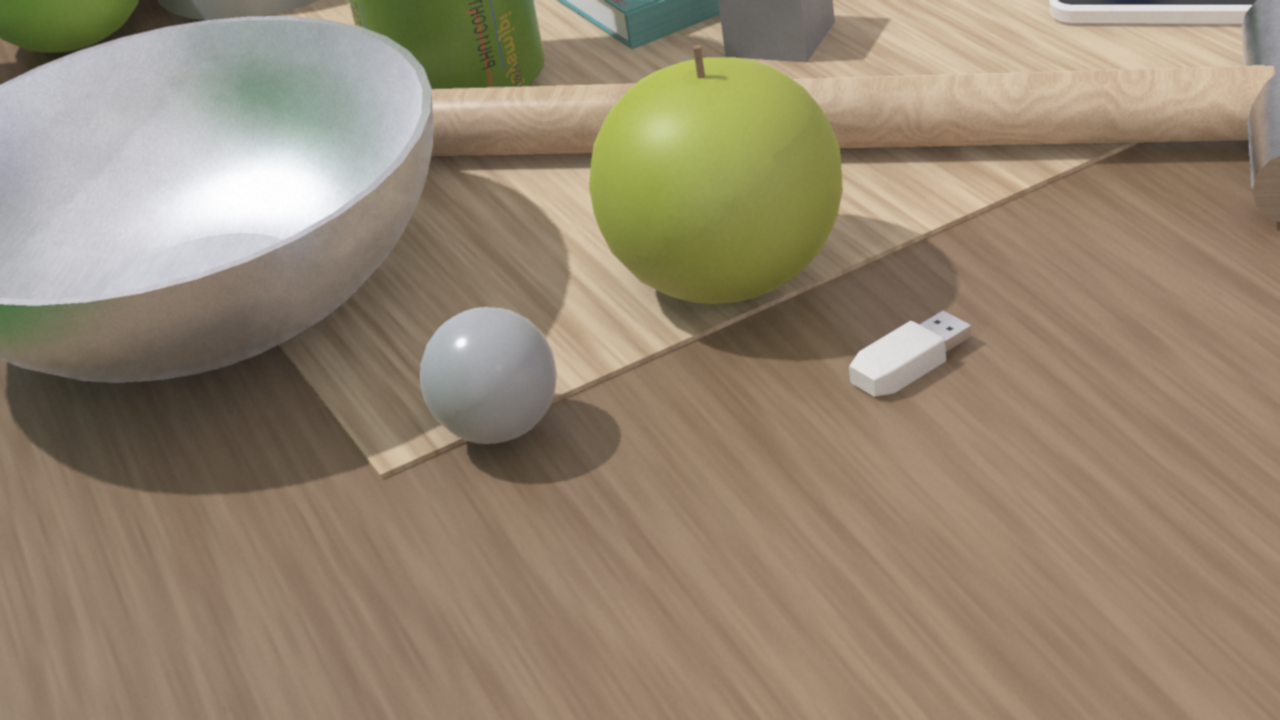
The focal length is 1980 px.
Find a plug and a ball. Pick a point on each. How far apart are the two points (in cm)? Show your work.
Plug: pixel (907, 354), depth ≈ 58.6 cm
Ball: pixel (488, 375), depth ≈ 56.5 cm
Difference across the image ≈ 12.3 cm
Depth difference = 58.6 - 56.5 = 2.1 cm
Straight-line distance = √(difference across the image² + depth difference²) = √(12.3² + 2.1²) = 12.5 cm
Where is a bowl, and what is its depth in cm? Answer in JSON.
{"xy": [201, 192], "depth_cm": 72.2}
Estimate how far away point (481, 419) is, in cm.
56.9
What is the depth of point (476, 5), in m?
0.73
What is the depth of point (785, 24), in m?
0.75
